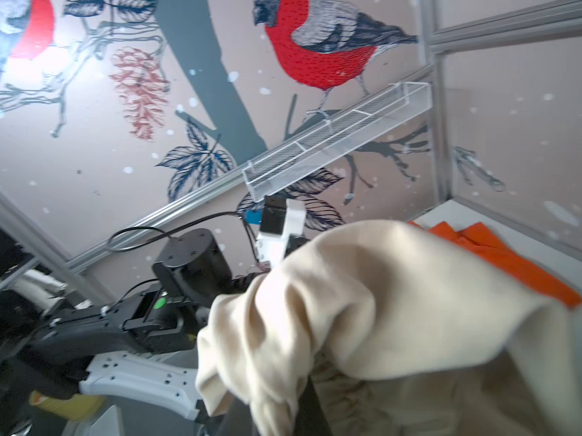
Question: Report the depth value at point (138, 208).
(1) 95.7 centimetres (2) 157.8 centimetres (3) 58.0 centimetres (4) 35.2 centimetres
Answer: 3

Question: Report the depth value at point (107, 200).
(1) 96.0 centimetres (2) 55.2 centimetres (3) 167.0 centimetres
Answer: 2

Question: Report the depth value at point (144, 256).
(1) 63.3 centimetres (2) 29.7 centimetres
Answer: 1

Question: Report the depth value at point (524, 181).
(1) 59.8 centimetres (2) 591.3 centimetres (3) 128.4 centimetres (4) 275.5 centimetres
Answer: 1

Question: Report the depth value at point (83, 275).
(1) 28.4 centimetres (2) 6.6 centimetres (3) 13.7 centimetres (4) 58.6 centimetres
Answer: 4

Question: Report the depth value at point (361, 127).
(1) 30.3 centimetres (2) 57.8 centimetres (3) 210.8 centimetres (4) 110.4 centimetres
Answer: 2

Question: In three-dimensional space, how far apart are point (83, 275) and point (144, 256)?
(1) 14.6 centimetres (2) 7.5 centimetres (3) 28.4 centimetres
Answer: 1

